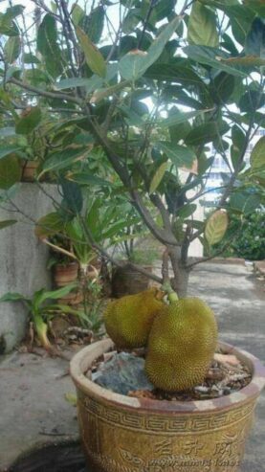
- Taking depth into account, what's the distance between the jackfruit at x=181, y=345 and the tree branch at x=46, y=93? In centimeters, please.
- 78.0 cm
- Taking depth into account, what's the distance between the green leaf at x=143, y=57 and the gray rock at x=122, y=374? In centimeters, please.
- 104.2 cm
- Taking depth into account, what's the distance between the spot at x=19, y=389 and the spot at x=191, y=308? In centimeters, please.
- 129.6 cm
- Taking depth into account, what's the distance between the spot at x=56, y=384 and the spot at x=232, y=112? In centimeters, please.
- 160.1 cm
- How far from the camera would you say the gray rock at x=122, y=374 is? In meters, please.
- 2.339 m
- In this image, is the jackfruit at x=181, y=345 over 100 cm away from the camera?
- Yep
